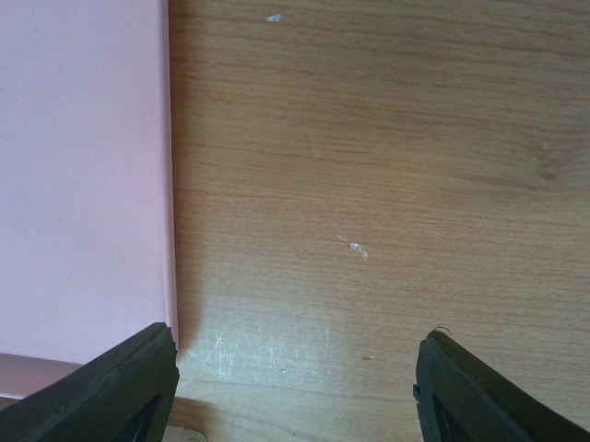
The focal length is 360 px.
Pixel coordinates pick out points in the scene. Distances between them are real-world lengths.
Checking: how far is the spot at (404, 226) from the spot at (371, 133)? 3.5 cm
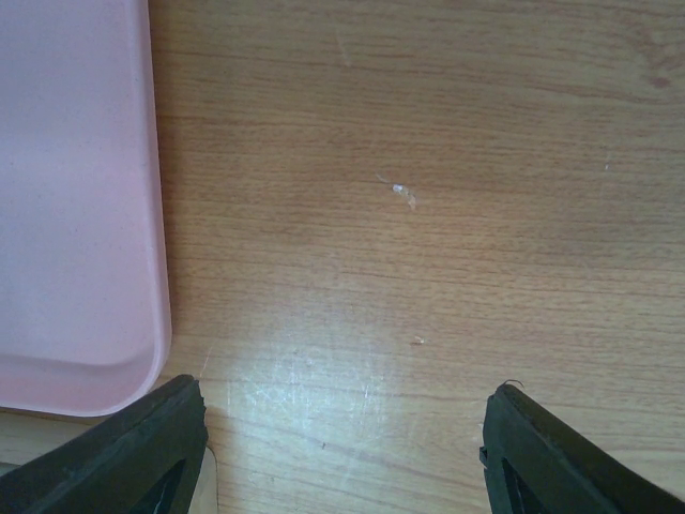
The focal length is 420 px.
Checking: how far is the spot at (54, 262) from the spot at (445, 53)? 13.7 cm
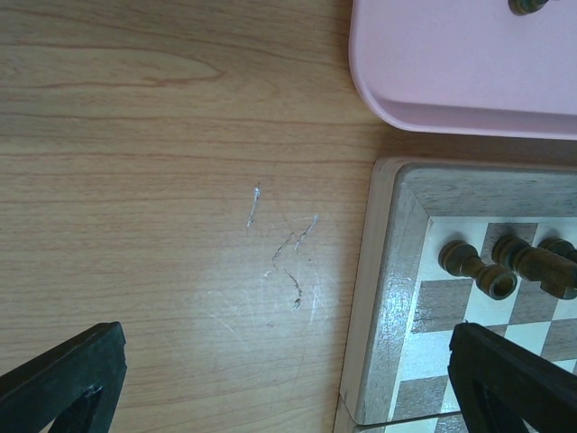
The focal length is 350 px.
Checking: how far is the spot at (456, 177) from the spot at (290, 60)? 8.9 cm
